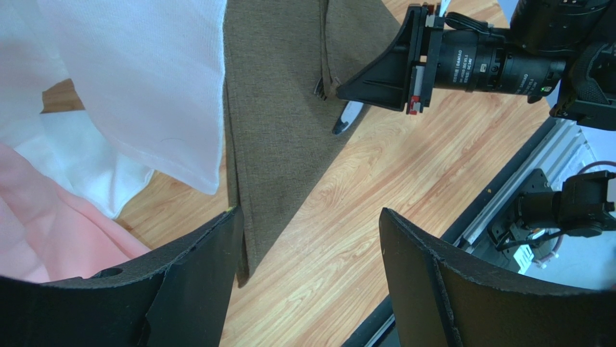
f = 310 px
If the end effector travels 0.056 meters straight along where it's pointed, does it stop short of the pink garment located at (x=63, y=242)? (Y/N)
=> N.
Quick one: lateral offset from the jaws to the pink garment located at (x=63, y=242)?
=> 199 millimeters left.
